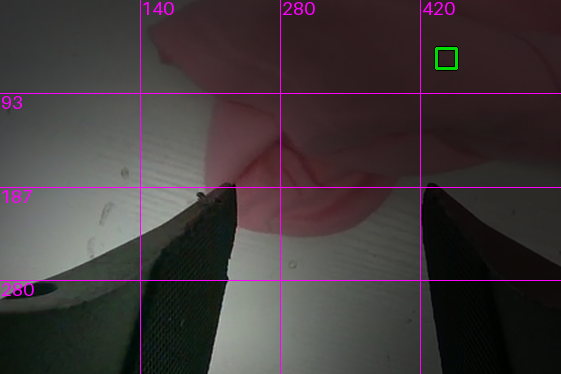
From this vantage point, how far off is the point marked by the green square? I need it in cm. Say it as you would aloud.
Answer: nineteen centimetres
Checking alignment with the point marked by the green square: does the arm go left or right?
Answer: right
